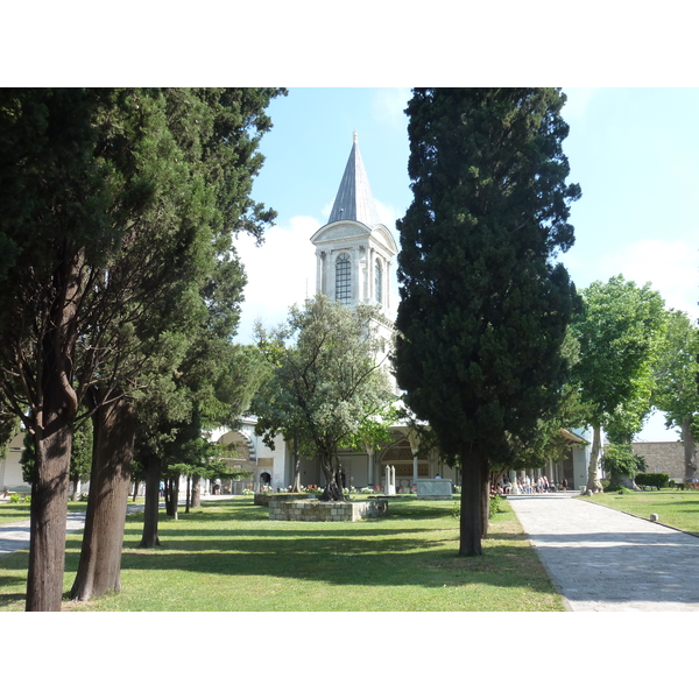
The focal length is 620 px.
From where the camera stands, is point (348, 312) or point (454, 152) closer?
point (454, 152)

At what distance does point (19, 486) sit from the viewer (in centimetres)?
4231

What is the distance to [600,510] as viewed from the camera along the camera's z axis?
20.9 meters

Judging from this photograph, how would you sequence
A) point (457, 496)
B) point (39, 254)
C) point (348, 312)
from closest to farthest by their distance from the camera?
point (39, 254) < point (348, 312) < point (457, 496)

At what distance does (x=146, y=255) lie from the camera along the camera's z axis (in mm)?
6242

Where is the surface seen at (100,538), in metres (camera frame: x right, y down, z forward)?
(-3.07, 2.34, 7.61)

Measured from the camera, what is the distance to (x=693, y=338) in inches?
1499

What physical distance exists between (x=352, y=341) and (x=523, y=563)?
1367 cm

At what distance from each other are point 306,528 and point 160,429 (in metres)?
6.71

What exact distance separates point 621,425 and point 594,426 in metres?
2.18

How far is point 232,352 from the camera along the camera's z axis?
11531 millimetres

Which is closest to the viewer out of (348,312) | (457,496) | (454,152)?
(454,152)

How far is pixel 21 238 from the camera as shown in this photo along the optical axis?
4.98m

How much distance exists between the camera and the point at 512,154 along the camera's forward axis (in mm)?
10797

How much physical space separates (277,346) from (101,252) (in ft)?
63.8

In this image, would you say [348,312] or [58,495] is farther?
[348,312]

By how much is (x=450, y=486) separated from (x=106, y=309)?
25426 millimetres

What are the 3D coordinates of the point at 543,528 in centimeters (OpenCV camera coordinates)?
(484, 446, 1538)

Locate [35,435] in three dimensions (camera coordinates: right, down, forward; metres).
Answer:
(-2.84, 0.78, 5.59)

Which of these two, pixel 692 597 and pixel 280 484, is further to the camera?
pixel 280 484

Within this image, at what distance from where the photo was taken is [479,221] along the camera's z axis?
10.4 meters

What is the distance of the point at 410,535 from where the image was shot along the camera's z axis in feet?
46.9

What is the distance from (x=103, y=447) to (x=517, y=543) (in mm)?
8121
